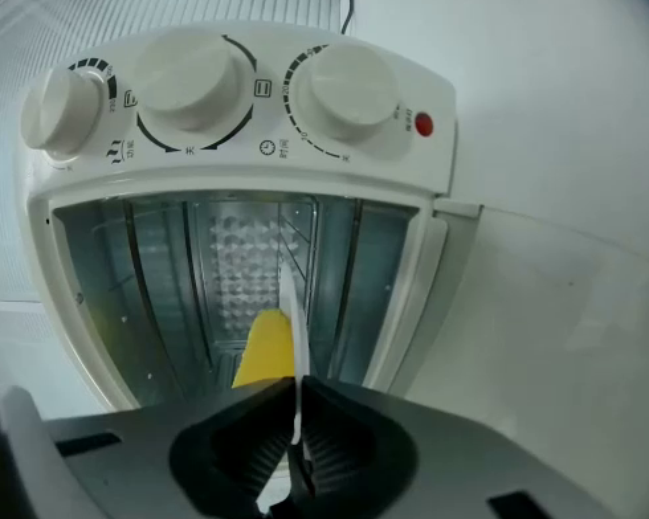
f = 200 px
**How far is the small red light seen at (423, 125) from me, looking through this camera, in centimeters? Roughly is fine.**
9 cm, roughly.

